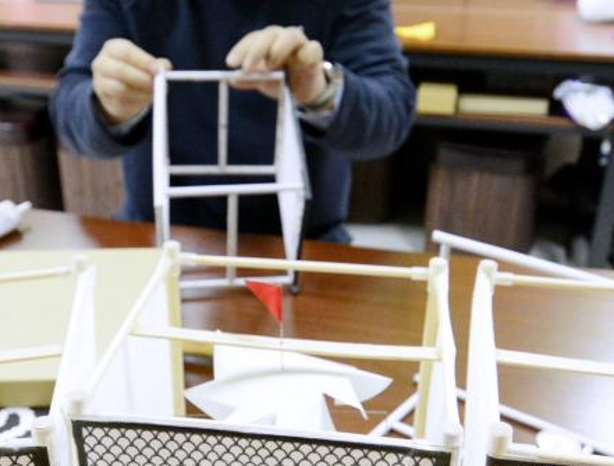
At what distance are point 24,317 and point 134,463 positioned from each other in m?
0.53

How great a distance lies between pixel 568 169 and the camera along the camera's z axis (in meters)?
3.14

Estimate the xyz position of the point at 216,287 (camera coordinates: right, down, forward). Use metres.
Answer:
(-0.12, 0.07, 1.12)

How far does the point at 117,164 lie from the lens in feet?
8.79

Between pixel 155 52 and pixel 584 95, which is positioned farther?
pixel 584 95

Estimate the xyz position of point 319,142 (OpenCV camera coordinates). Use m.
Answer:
(0.02, -0.15, 1.46)

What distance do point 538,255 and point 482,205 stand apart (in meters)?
0.36

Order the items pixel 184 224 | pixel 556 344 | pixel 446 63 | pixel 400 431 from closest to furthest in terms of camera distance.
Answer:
1. pixel 400 431
2. pixel 556 344
3. pixel 184 224
4. pixel 446 63

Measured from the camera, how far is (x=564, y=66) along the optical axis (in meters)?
2.36

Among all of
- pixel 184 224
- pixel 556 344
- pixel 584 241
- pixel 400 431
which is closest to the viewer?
pixel 400 431

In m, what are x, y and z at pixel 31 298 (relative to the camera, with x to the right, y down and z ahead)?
(-0.31, 0.07, 0.94)

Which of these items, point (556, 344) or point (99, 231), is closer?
point (556, 344)

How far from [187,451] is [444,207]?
2.30m

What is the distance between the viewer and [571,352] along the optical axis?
38.5 inches

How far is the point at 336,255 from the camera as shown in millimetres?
1219

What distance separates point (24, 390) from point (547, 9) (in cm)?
246

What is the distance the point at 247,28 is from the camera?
5.14ft

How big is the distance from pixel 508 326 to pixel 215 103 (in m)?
0.76

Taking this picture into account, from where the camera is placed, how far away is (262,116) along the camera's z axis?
1538 mm

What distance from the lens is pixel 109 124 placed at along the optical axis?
4.49 feet

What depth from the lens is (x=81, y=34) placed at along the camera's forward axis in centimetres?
157

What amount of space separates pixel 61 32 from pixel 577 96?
1.54m
